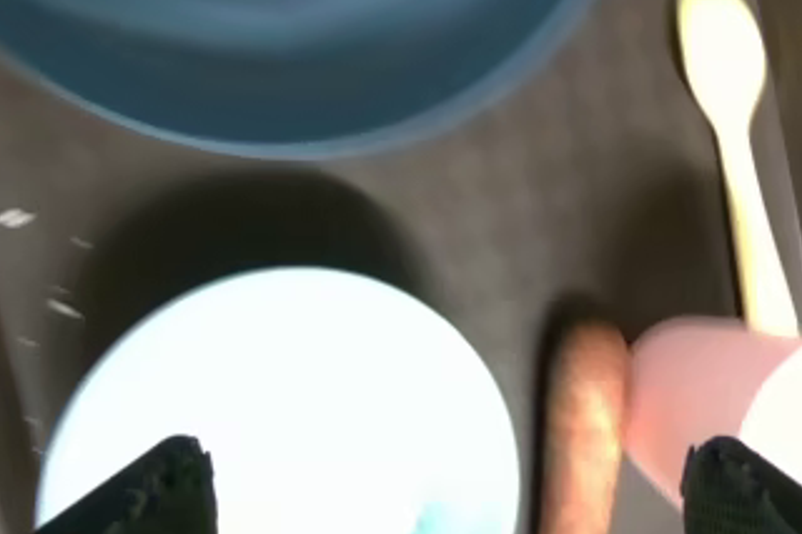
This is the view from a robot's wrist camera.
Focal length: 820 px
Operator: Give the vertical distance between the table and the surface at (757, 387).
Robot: about 7.6cm
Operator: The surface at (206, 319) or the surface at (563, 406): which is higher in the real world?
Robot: the surface at (206, 319)
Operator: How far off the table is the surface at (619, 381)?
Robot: about 2.6cm
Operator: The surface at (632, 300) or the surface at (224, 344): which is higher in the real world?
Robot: the surface at (224, 344)
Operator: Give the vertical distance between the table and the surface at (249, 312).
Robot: about 4.2cm
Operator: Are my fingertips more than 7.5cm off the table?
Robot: yes
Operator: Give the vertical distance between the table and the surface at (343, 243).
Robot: about 0.0cm
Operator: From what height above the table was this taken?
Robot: about 25.5cm
